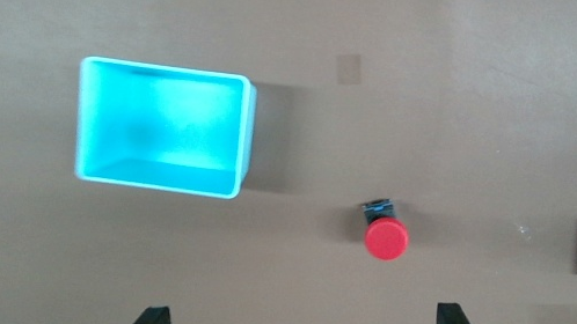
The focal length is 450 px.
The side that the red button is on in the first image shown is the right.
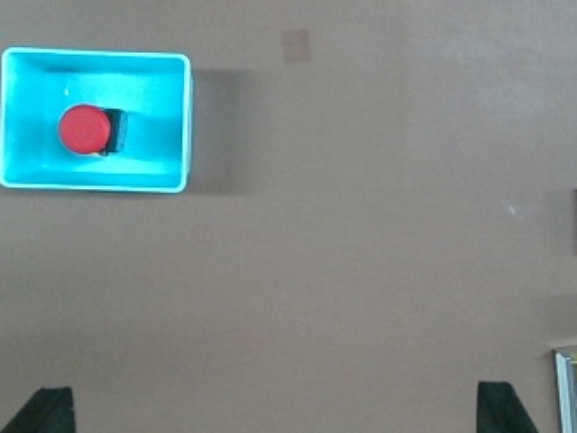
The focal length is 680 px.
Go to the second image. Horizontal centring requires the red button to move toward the right.
